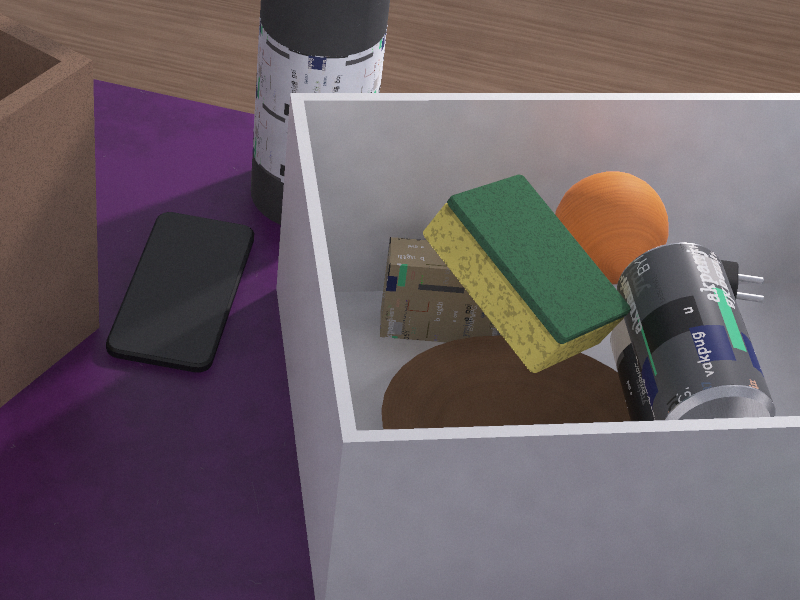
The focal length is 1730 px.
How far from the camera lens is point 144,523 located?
1055 mm

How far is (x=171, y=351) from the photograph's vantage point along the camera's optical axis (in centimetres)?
115.3

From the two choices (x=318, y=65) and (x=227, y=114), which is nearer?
(x=318, y=65)

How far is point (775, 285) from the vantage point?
127.2 centimetres

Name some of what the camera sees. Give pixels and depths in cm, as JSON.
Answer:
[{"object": "can", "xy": [691, 337], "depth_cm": 97.9}, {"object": "phone", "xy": [181, 292], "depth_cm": 119.6}]

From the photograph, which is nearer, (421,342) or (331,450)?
(331,450)

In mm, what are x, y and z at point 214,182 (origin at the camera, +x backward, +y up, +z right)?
(-1299, 88, -139)

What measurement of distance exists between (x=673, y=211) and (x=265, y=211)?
296 millimetres

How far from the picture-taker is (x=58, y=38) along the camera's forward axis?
253.7 centimetres

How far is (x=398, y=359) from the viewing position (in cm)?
117.7

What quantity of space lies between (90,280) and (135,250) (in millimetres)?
102

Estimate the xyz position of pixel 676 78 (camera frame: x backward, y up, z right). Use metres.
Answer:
(-2.620, 0.335, 0.418)

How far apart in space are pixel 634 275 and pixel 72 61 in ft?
1.167

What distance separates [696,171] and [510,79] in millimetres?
1408

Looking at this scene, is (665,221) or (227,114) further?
(227,114)

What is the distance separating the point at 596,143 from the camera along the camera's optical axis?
1.159 metres

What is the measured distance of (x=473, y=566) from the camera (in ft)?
3.206

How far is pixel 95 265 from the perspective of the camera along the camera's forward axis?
113.4 centimetres
